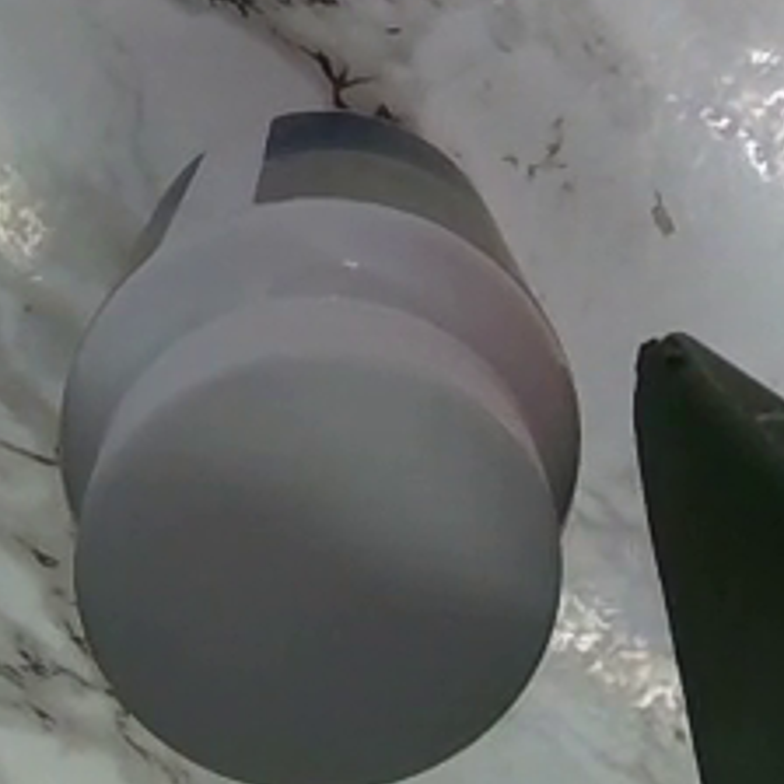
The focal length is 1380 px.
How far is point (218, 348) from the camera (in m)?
0.107
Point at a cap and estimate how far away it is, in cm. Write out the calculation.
Position in the image: (316, 523)
Edge pixels: (78, 546), (558, 546)
Span in pixels = 558 - 78 = 480 px
Actual span ≈ 3.7 cm
Depth = focal length · actual span / span in pixels = 1380 · 3.7 / 480 = 10.6 cm
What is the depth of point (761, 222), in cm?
19.3
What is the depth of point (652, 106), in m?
0.190
